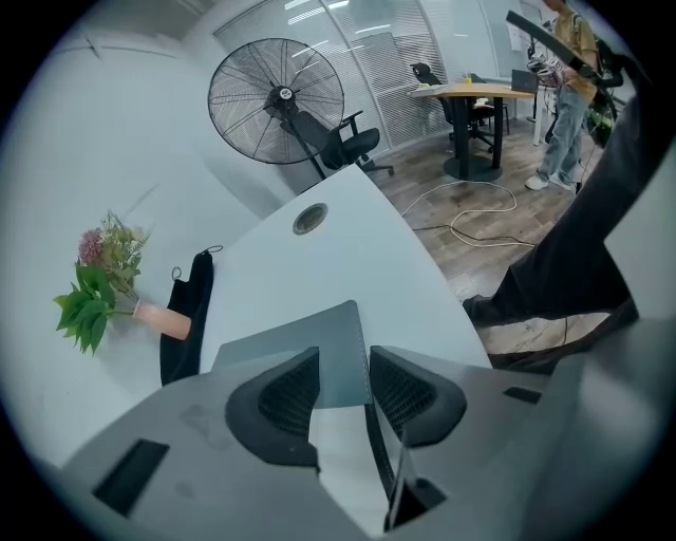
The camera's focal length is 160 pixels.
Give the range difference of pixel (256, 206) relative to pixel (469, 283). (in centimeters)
about 21.1 cm

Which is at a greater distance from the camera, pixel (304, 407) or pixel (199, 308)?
pixel (199, 308)

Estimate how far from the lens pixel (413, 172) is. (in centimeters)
about 129.5 cm

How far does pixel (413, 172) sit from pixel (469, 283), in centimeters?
about 113.8 cm

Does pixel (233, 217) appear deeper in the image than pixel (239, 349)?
yes

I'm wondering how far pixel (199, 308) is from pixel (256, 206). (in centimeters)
about 86.6 cm

